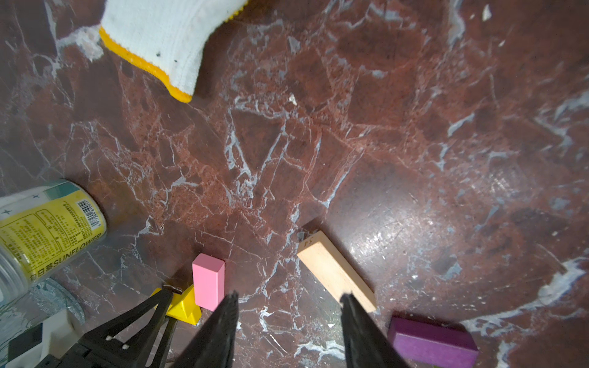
By how much should the gripper move forward to bring its tips level with the white glove? Answer in a sentence.
Answer:
Depth-wise, along the approach, the white glove lies in front of the fingers by 3.6 in.
By how much should the gripper move forward to bring its tips level with the tan block at (x=334, y=270)? Answer in a sentence.
Answer:
Depth-wise, along the approach, the tan block at (x=334, y=270) lies in front of the fingers by 2.2 in.
By how much should the gripper move forward to bring its tips level with the pink block at (x=208, y=280)? Answer in a sentence.
Answer:
Depth-wise, along the approach, the pink block at (x=208, y=280) lies in front of the fingers by 3.3 in.
Camera view: the tan block at (x=334, y=270) left or right of the gripper? Answer in a sentence.
Answer:
The side of the gripper that the tan block at (x=334, y=270) is on is the right.
Relative to the gripper, how far over to the left or right is the white glove? Answer in a sentence.
Answer:
Measured sideways from the fingers, the position of the white glove is 3.1 in left.
lateral offset of the pink block at (x=208, y=280) from the gripper fingers? Answer in a sentence.
Answer:
Compared with the fingertips, the pink block at (x=208, y=280) sits off to the side by 3.3 in left.
